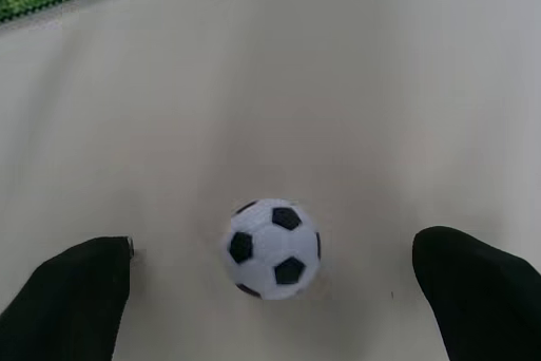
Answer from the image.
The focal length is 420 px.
Does the ball have a width larger than 4 centimetres? Reply YES or NO.
=> NO
